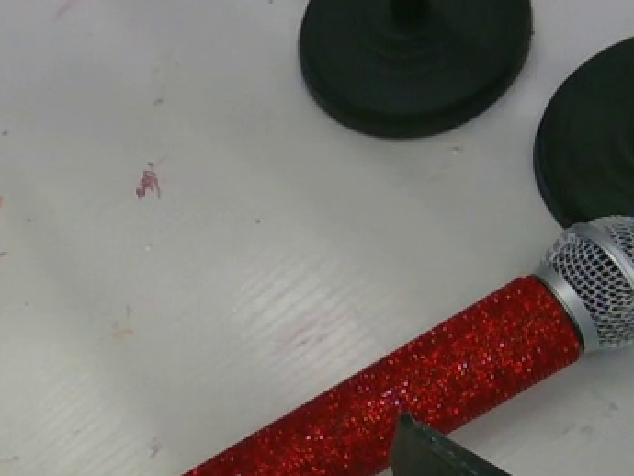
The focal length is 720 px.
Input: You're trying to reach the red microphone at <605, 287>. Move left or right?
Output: right
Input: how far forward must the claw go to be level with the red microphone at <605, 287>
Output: 0.097 meters
